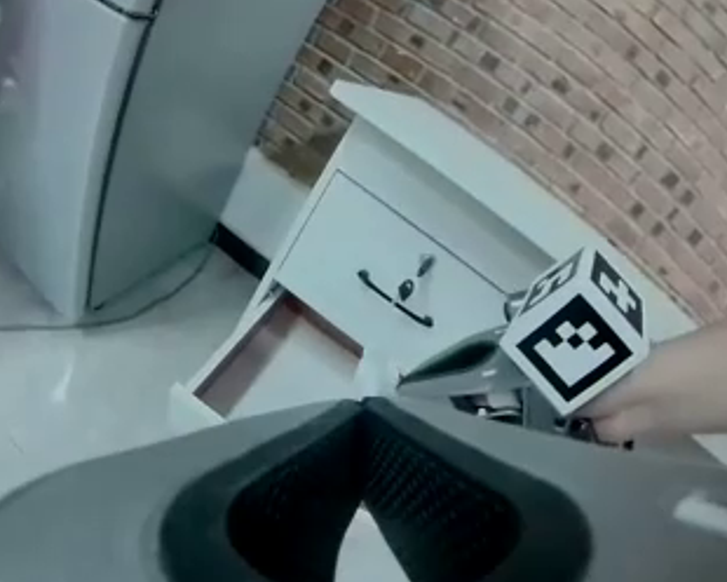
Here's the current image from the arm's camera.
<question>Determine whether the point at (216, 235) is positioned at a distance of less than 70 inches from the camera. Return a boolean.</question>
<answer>true</answer>
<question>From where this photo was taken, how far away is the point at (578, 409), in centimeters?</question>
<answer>roughly 21.4 centimeters</answer>
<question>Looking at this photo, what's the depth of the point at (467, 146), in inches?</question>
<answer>roughly 23.7 inches</answer>
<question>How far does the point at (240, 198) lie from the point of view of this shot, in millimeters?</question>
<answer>roughly 1067 millimeters</answer>
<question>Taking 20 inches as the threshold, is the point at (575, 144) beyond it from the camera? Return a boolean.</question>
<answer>true</answer>
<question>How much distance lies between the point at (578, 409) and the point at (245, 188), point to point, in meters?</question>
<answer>roughly 1.062 meters</answer>
